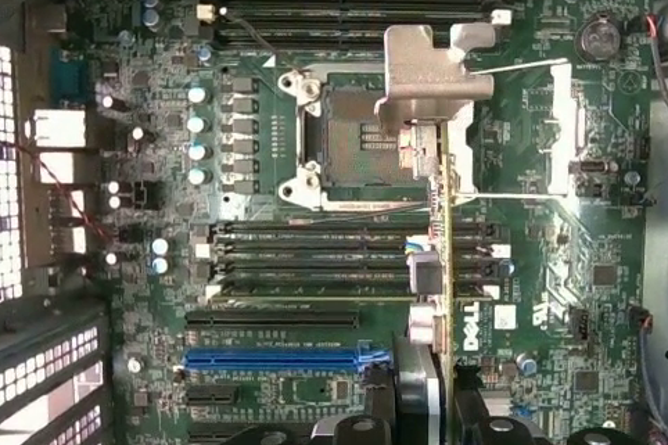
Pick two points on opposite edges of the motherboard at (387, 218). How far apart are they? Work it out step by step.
Actual size: about 28.6 cm
Opposite edges: (101, 221), (643, 216)
Size in the image = sqrt((643 - 101)^2 + (221 - 216)^2) = 542 px
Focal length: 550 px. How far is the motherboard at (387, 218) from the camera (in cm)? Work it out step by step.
Distance from the camera = focal length * actual size / size in the image = 550 * 28.6 / 542 = 29.0 cm
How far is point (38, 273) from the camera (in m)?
0.26
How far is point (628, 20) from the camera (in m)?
0.28
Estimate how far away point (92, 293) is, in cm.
28.6
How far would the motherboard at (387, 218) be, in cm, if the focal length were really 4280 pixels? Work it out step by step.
Distance from the camera = focal length * actual size / size in the image = 4280 * 28.6 / 542 = 225.8 cm
